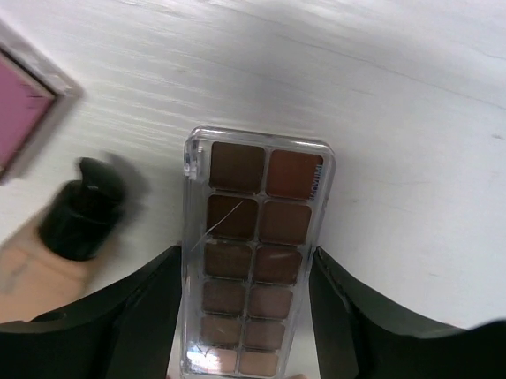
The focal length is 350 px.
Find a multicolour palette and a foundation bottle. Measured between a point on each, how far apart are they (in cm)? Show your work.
Multicolour palette: pixel (258, 187), depth ~ 12.8 cm
Foundation bottle: pixel (42, 269), depth ~ 11.8 cm
Gap in the image plane ~ 8.0 cm
Depth gap = 12.8 - 11.8 = 1.0 cm
Straight-line distance = sqrt(gap in the image plane**2 + depth gap**2) = sqrt(8.0**2 + 1.0**2) = 8.1 cm
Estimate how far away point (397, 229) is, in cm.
14.5
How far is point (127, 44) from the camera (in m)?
0.110
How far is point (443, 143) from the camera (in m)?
0.127
